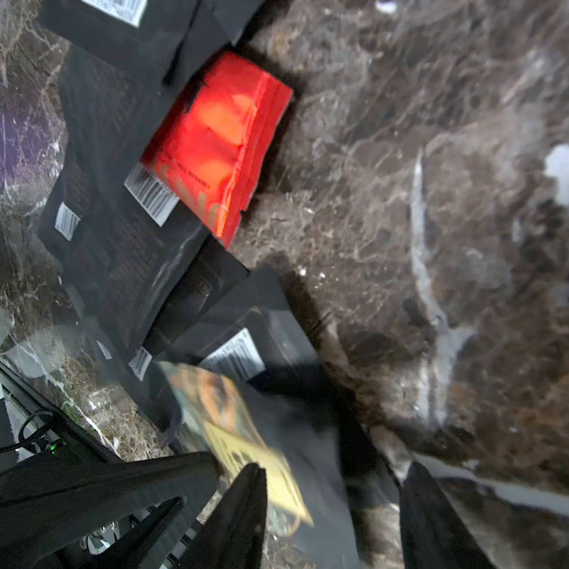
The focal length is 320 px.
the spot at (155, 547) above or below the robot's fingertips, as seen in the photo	below
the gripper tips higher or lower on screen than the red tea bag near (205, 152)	lower
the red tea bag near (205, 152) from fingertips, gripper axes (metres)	0.04 to the left / 0.08 up / 0.06 forward
